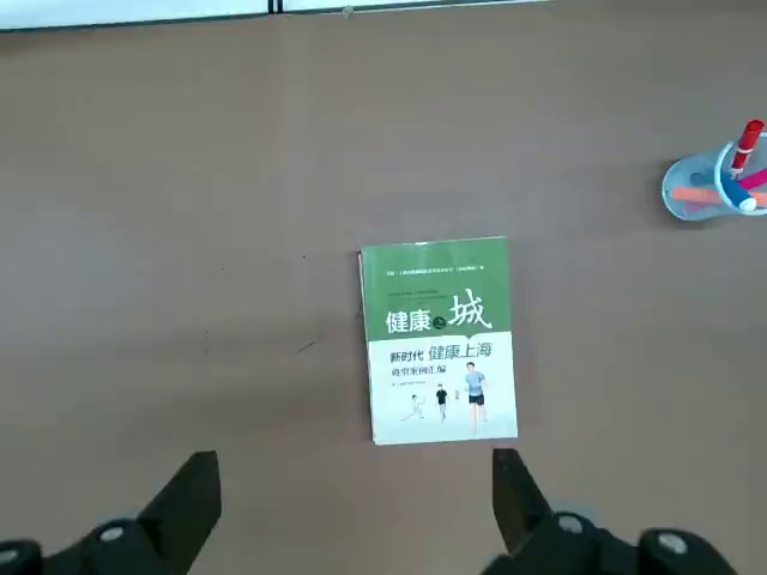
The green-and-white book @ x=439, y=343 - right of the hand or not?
yes
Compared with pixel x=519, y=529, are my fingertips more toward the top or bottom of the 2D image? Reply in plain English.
The fingertips are nearer the top of the 2D image than pixel x=519, y=529.
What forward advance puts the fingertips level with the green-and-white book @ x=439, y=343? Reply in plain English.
Something like 396 mm.
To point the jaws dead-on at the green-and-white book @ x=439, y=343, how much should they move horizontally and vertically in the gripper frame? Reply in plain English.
The gripper should go 72 mm to the right and 56 mm down.
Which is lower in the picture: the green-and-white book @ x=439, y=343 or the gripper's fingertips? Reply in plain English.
The gripper's fingertips are lower in the picture.
